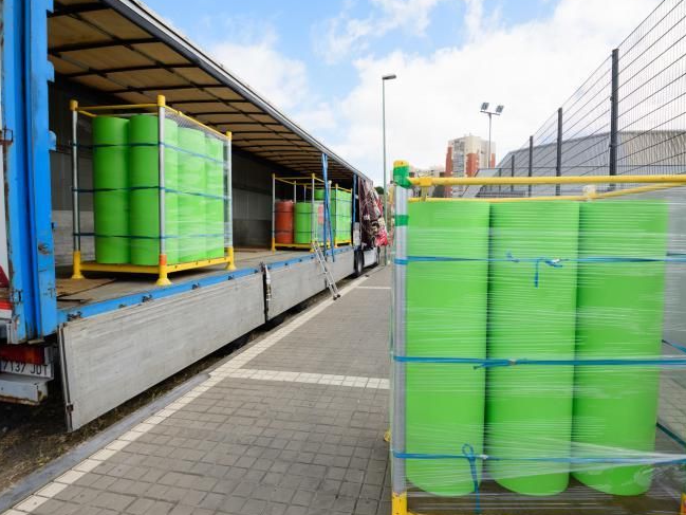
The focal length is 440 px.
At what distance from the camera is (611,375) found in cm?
221

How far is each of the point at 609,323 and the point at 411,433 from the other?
118cm

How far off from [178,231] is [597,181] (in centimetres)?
439

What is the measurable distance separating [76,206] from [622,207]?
561cm

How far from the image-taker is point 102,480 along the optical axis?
9.94 feet

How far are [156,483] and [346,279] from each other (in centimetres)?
1145

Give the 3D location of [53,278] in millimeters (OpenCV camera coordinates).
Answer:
(-2122, 153, 3343)

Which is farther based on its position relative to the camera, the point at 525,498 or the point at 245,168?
the point at 245,168

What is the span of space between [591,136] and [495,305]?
5.38 meters

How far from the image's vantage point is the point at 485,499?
90.3 inches

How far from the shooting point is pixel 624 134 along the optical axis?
532cm

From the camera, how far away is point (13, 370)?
11.2 ft

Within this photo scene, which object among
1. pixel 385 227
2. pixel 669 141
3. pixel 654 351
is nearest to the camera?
pixel 654 351

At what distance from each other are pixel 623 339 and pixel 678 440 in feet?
2.49

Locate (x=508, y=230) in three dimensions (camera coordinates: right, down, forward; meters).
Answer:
(0.86, -0.14, 2.21)

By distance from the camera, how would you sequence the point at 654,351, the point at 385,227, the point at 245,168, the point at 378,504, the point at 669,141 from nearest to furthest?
the point at 654,351 < the point at 378,504 < the point at 669,141 < the point at 245,168 < the point at 385,227

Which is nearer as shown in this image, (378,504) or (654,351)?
(654,351)

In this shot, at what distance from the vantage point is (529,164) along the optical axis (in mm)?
9831

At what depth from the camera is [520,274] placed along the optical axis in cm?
220

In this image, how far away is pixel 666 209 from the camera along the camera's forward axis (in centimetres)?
217

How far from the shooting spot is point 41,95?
10.5ft

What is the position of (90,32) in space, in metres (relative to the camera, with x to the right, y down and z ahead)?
(-2.68, -2.41, 4.77)

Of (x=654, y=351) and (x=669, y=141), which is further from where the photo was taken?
(x=669, y=141)
